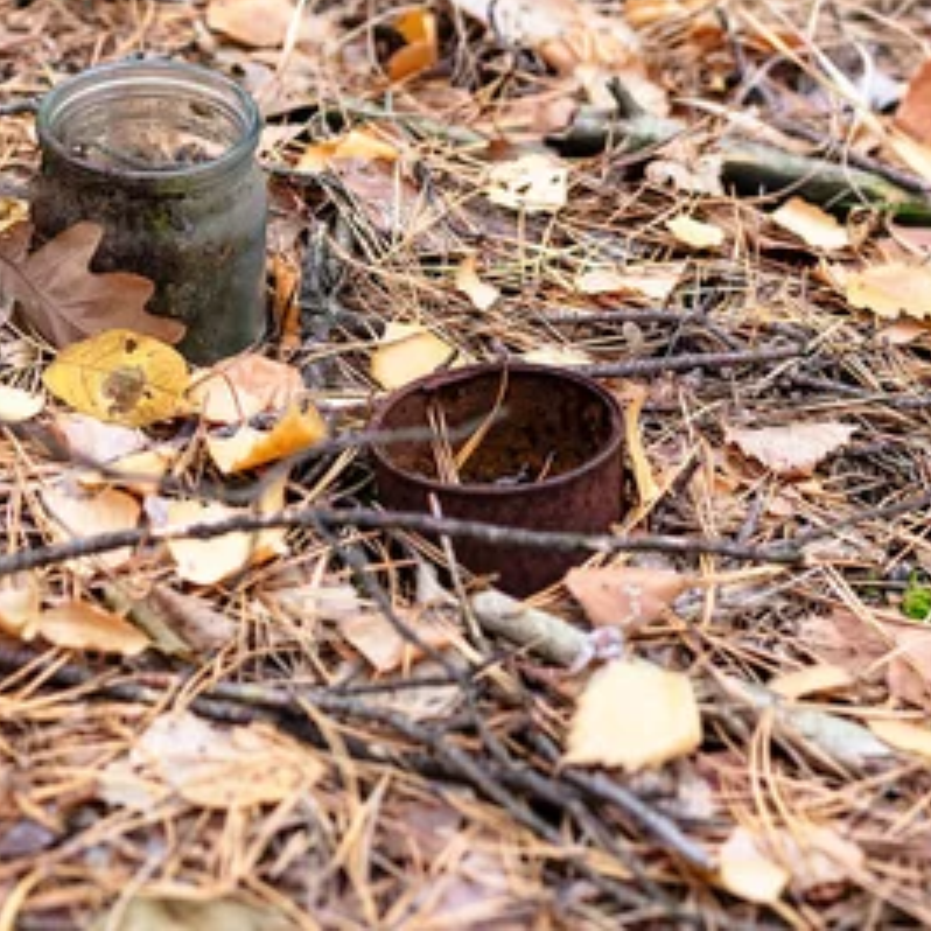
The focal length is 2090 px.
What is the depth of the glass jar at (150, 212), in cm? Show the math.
Endpoints: (193, 64), (195, 365)
Actual span ≈ 32.1 cm
Span in the image = √((195 − 193)² + (365 − 64)²) = 301 px
Distance = focal length × actual span ÷ span in the image = 2090 × 32.1 ÷ 301 = 222.9 cm
